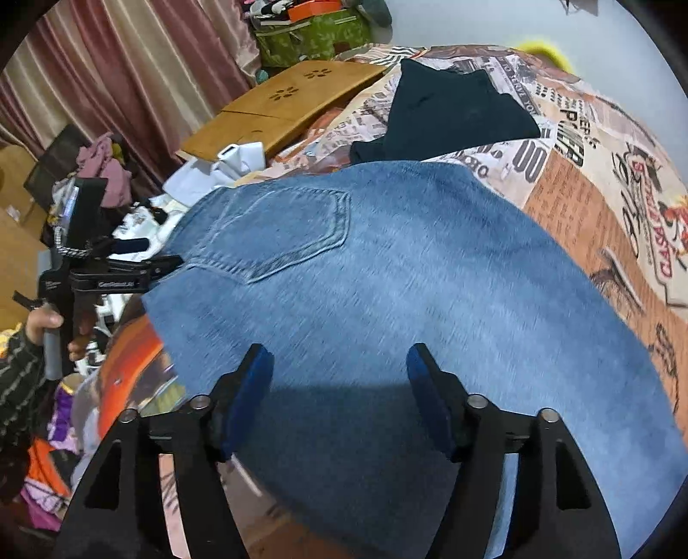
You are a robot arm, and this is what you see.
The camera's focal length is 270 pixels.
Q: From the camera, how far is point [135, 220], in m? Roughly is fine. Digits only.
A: 0.58
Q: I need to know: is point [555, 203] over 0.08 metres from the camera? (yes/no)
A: Yes
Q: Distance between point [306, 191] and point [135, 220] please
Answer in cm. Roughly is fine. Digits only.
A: 66
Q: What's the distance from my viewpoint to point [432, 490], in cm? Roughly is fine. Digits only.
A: 8
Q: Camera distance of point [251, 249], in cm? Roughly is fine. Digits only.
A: 18
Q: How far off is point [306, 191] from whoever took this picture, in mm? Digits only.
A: 221
